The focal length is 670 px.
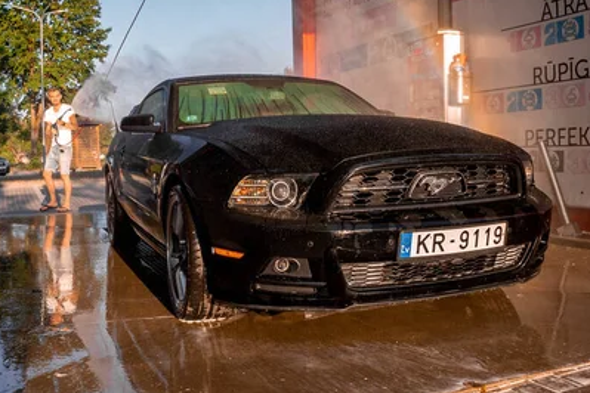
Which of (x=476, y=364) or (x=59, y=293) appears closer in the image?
(x=476, y=364)

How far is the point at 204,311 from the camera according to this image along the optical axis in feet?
11.0

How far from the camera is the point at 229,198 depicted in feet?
9.94

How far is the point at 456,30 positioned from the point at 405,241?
4.99m

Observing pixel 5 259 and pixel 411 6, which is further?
pixel 411 6

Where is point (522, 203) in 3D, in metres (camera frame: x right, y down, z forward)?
(1.11, 0.03, 3.33)

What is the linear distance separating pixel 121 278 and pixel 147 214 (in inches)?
26.7

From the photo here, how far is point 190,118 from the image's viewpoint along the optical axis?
425 cm

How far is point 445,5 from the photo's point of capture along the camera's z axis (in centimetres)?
750

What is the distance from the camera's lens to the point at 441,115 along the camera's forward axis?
751 cm

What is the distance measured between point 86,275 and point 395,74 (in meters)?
5.13

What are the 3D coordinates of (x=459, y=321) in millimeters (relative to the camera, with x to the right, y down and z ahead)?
(844, 642, 3529)

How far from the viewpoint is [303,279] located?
2.91m

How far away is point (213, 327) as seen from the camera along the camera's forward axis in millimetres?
3482

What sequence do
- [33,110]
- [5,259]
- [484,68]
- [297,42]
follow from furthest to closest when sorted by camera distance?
[33,110], [297,42], [484,68], [5,259]

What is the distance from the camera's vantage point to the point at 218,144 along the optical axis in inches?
134

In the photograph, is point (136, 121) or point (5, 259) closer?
point (136, 121)

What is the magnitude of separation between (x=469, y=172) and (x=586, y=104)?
329cm

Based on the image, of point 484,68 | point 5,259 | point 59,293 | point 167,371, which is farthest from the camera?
point 484,68

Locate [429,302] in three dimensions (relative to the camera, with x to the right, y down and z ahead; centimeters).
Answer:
(77, 60, 391)

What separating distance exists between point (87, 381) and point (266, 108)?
220 centimetres

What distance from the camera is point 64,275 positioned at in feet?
16.0

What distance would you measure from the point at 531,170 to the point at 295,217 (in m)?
1.38
